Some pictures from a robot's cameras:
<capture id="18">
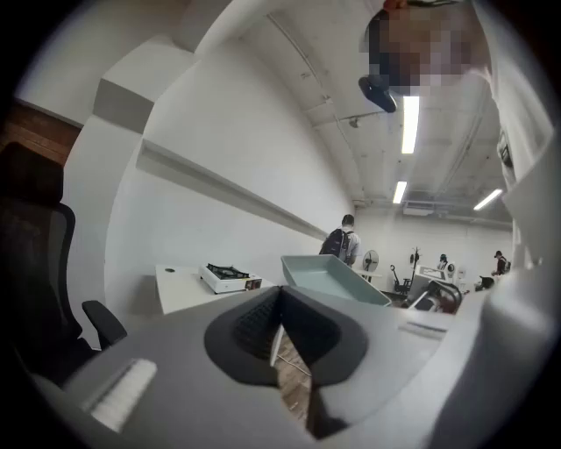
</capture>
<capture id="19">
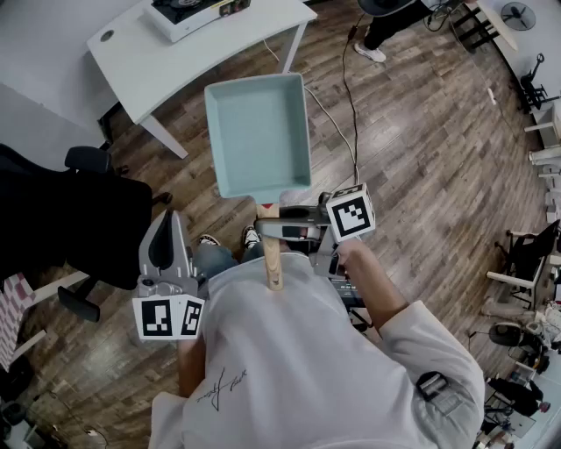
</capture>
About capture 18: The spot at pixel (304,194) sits 1826 mm from the camera.
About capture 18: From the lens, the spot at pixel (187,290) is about 529 mm away.
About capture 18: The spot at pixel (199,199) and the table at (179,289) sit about 674 mm from each other.
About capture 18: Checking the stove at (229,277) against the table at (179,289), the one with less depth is the table.
